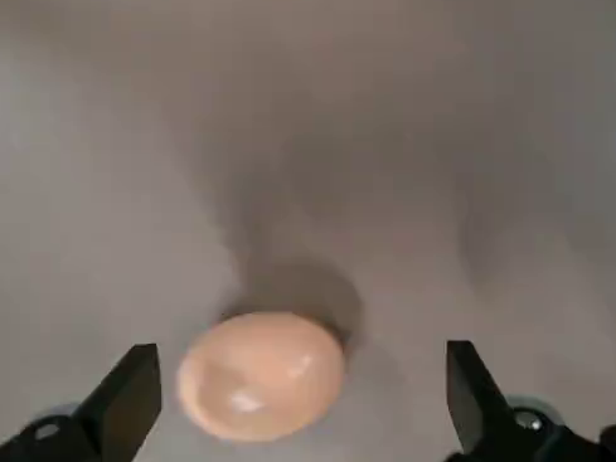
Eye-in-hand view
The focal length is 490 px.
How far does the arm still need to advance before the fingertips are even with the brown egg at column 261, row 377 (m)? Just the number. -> 0.007
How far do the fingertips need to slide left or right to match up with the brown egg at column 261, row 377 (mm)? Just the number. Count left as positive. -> 16
